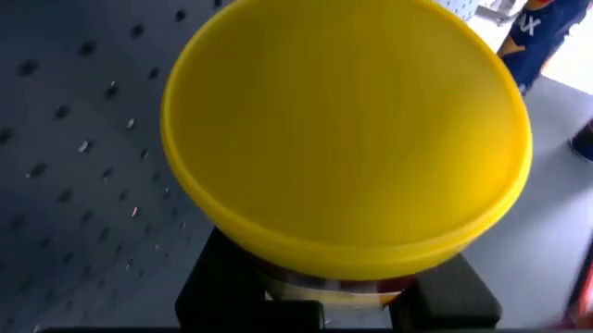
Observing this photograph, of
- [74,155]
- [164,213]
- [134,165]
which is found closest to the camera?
[74,155]

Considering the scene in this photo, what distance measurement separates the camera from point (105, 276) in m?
0.27

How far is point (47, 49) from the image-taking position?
6.69 inches

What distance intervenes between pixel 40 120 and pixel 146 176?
0.274ft

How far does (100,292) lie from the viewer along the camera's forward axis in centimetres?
26.7

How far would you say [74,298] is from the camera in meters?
0.25

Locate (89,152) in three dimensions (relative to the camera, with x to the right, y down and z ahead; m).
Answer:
(-0.143, -0.014, 0.212)

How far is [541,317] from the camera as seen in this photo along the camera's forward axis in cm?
26.9

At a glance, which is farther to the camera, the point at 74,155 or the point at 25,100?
the point at 74,155

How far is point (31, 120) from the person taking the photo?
0.18 meters

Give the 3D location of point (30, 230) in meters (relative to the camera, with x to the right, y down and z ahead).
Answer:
(-0.181, 0.040, 0.209)

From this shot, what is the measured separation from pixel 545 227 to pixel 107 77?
0.43 meters

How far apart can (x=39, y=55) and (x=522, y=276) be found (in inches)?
16.31

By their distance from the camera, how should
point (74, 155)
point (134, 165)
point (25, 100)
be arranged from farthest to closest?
point (134, 165) > point (74, 155) > point (25, 100)

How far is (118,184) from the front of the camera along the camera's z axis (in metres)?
0.24

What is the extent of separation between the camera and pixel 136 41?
0.20 metres

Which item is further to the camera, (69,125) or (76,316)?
(76,316)

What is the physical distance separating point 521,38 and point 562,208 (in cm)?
20.7

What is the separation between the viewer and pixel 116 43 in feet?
0.63

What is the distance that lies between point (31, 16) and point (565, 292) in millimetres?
448

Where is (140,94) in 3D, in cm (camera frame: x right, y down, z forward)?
(-11.0, -5.5, 21.8)

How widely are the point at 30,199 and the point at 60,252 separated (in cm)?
5.2

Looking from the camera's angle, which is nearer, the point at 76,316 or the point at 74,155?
the point at 74,155
